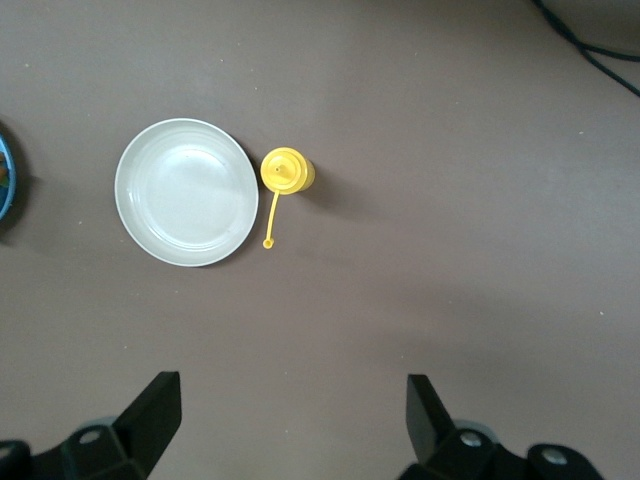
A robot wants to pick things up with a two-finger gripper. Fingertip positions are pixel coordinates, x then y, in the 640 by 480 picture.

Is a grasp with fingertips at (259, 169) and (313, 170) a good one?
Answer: Yes

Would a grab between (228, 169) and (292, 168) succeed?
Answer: No

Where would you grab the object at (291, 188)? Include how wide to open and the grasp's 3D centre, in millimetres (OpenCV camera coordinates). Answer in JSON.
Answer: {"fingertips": [[281, 204], [290, 138]], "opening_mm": 70, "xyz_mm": [-39, -73, 410]}

